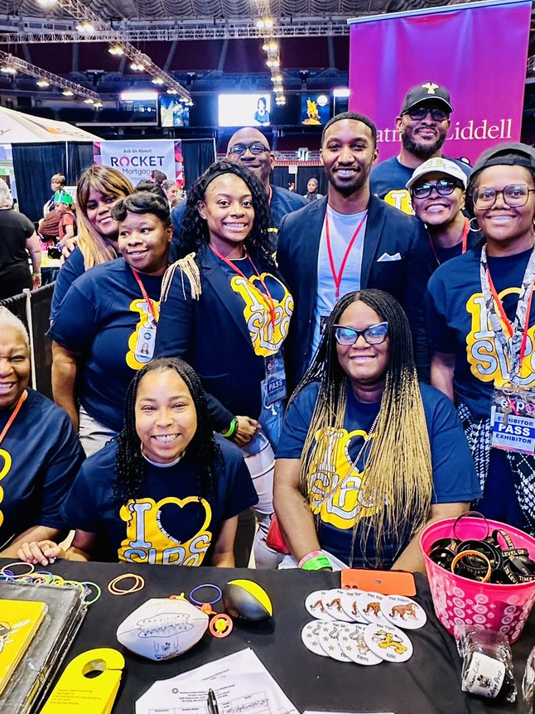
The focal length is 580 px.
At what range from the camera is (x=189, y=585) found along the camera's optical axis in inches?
49.2

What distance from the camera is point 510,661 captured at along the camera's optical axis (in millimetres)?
1018

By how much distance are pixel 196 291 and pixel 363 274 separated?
637 millimetres

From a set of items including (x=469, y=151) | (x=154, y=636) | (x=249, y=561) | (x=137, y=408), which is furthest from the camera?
(x=469, y=151)

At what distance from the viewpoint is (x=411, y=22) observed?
2.99m

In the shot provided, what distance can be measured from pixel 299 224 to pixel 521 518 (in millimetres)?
1276

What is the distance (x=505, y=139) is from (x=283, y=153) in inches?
823

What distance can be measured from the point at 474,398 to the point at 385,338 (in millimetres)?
431

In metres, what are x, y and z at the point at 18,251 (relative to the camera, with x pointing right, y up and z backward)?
(-1.83, 0.78, -4.19)

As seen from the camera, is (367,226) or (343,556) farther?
(367,226)

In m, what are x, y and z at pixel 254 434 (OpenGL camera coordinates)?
(-0.05, -0.26, -2.03)

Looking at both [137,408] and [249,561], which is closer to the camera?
[137,408]

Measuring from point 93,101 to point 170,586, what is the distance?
23.4 metres

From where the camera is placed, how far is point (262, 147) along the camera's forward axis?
2.78 meters

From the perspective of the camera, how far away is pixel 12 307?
3.49m

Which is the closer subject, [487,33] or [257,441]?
[257,441]

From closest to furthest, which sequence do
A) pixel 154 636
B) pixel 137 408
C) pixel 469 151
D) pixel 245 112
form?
pixel 154 636
pixel 137 408
pixel 469 151
pixel 245 112

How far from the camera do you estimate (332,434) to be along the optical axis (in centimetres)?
161

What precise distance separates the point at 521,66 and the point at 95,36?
1338cm

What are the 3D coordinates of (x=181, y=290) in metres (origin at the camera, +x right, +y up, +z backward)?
(-0.29, 0.22, -1.92)

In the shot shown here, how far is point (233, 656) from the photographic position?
106 centimetres

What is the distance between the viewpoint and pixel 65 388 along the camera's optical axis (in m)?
2.25

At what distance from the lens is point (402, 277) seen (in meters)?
2.23
